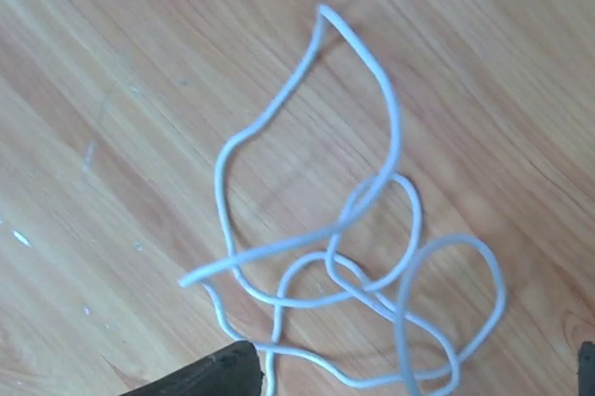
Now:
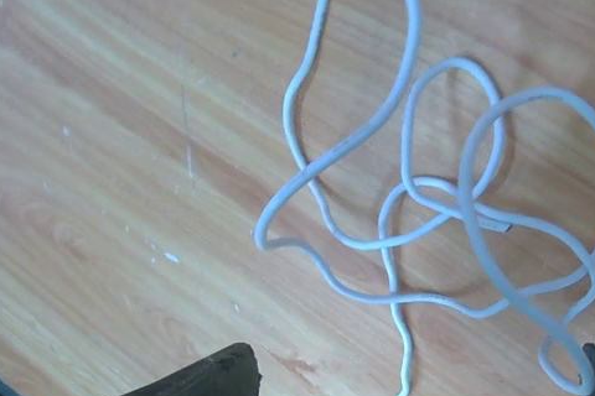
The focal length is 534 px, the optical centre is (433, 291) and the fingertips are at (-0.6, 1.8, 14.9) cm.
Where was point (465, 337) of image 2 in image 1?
out of view
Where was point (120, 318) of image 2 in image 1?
out of view
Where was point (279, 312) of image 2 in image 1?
[138, 328]
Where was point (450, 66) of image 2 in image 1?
[393, 179]
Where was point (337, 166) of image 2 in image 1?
[257, 217]
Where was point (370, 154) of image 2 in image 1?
[293, 220]
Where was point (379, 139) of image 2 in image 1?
[308, 211]
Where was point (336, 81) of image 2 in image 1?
[282, 147]
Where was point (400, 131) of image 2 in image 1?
[338, 216]
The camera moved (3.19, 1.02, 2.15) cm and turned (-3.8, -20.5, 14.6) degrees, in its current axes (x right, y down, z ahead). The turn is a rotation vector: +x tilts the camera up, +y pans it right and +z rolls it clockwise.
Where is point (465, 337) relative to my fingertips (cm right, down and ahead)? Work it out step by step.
Same point in image 1: out of view, so can't triangulate
Depth ≈ 18.5 cm
Right of the camera = (x - centre x) × depth / focal length = (465 - 433) × 18.5 / 534 = 1.1 cm
Down from the camera = (y - centre y) × depth / focal length = (337 - 291) × 18.5 / 534 = 1.6 cm
Offset = (right, down, depth) - fingertips = (1.1, 1.6, 18.5) - (-0.6, 1.8, 14.9) = (1.7, -0.2, 3.6) cm
Is that point where the fingertips would close? no
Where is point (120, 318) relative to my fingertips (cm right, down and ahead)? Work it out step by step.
Same point in image 1: out of view, so can't triangulate
Depth ≈ 27.5 cm
Right of the camera ≈ -16.3 cm
Down from the camera ≈ 1.4 cm
Offset = (right, down, depth) - fingertips = (-16.3, 1.4, 27.5) - (-0.6, 1.8, 14.9) = (-15.7, -0.4, 12.6) cm
Is that point where the fingertips would close? no
